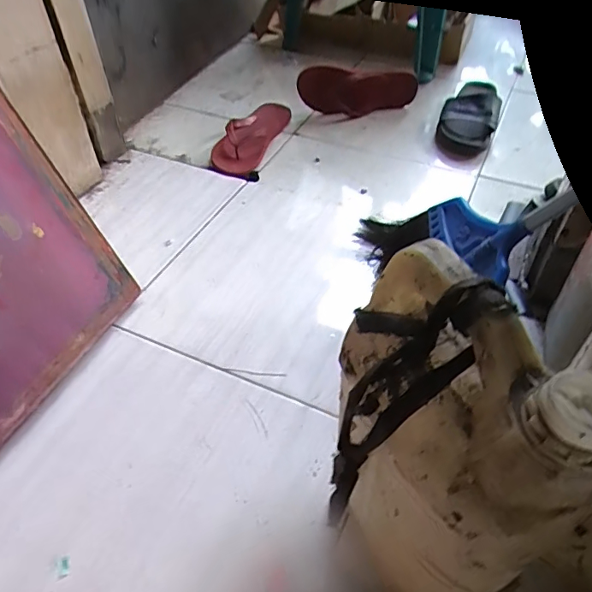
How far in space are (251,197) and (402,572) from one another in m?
0.685

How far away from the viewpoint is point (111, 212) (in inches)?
34.21

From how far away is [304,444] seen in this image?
564 millimetres

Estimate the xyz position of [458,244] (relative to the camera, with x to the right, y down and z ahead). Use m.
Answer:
(0.216, -0.069, 0.644)

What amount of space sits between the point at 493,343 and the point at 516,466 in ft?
0.209

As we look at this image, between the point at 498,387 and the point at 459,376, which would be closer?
the point at 498,387

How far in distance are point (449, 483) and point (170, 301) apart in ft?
1.762

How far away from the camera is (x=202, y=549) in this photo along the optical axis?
1.620 feet

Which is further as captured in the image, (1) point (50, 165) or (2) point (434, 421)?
(1) point (50, 165)

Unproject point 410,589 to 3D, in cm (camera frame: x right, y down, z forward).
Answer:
(8.7, 22.3, 37.0)

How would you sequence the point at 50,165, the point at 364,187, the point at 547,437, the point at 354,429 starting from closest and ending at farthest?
the point at 547,437
the point at 354,429
the point at 50,165
the point at 364,187

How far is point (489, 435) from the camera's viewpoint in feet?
0.866

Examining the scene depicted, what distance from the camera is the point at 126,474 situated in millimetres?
544

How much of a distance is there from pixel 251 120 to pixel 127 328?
0.595m

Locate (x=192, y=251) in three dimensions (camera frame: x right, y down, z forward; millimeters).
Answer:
(-170, -74, 801)

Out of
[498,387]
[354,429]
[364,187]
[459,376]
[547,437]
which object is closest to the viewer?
[547,437]

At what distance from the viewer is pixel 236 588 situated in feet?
1.527

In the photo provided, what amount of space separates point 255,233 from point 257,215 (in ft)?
0.147

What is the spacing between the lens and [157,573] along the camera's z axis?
1.570 ft

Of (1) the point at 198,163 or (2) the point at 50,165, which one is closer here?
(2) the point at 50,165

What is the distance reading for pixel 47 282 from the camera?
0.593 meters

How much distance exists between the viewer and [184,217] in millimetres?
841

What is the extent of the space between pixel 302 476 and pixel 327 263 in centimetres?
35.2
